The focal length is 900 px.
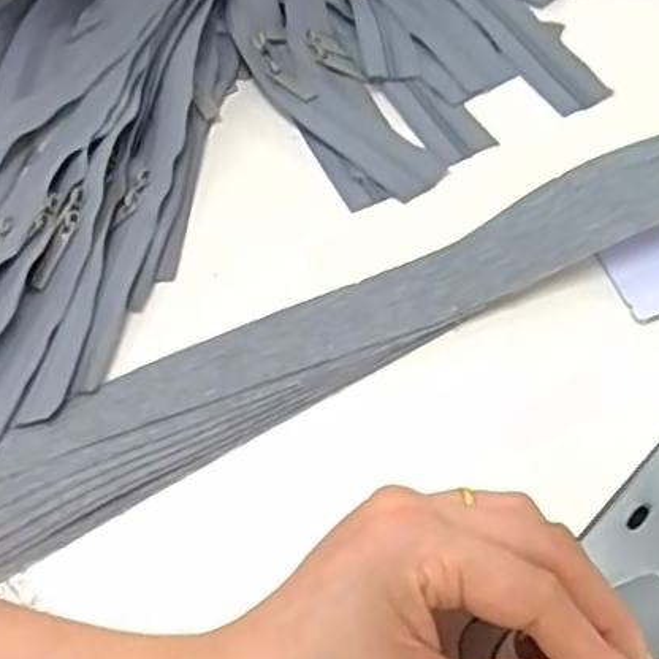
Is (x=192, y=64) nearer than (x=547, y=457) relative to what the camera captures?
No

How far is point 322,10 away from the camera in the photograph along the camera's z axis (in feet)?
1.71

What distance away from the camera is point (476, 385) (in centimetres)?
39.8

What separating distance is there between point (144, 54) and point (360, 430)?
0.26 metres

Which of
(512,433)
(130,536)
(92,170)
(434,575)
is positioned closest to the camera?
(434,575)

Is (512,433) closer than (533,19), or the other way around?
(512,433)

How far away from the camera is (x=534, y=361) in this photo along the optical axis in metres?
0.40

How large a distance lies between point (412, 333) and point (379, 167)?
4.22 inches

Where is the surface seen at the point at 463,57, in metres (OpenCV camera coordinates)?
(0.073, -0.148, 0.484)

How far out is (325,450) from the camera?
38.4 cm

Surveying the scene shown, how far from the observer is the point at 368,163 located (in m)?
0.45

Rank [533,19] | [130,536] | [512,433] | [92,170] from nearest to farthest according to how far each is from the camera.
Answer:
[130,536] < [512,433] < [92,170] < [533,19]

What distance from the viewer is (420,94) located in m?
0.47

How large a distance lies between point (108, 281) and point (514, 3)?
0.942 feet

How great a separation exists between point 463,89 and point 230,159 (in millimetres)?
129

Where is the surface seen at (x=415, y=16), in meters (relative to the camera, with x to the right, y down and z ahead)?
(0.050, -0.180, 0.512)

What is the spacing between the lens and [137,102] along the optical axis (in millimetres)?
481

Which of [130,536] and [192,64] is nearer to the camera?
[130,536]

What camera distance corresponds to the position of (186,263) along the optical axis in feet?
1.41

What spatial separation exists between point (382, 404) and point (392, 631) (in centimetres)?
14.7

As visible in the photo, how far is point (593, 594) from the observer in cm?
26.5

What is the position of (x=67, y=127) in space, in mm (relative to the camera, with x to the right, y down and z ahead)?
(-142, -110, 489)

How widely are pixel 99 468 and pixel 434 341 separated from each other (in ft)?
0.47
